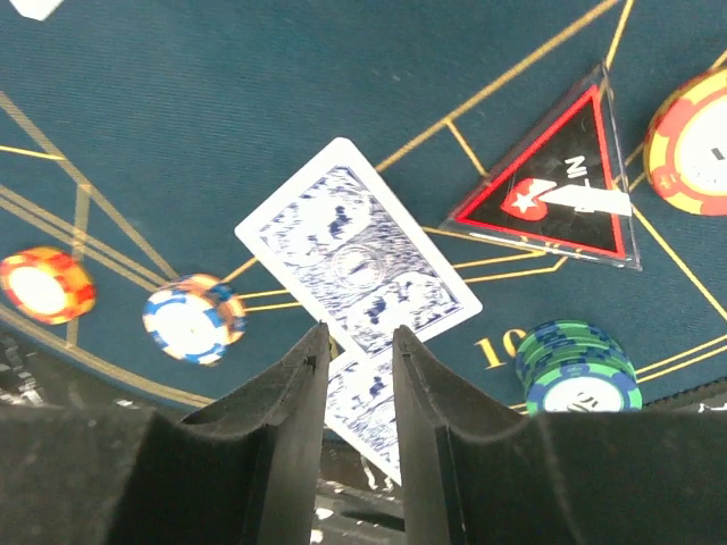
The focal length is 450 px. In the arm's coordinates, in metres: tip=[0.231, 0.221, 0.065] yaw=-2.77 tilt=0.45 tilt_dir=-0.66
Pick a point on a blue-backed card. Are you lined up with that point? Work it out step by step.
Blue-backed card: at (334, 235)
Where the gripper would land: (384, 279)
Gap right in the picture ≈ -0.021 m
Gap up in the picture ≈ 0.018 m
Picture right, in the arm's axes = (cos(yaw), sin(yaw)) = (cos(-2.77), sin(-2.77)) = (-0.932, -0.363)
Picture up, in the arm's axes = (-sin(yaw), cos(yaw)) = (0.363, -0.932)
Move = gap right × picture right + gap up × picture up = -0.021 × (-0.932, -0.363) + 0.018 × (0.363, -0.932) = (0.026, -0.009) m
Goal = tip + move = (0.231, 0.221) + (0.026, -0.009) = (0.257, 0.212) m
Length of the move = √(0.026² + (-0.009)²) = 0.028 m
Lined up (within 0.02 m)? 0.028 ≥ 0.02, so no
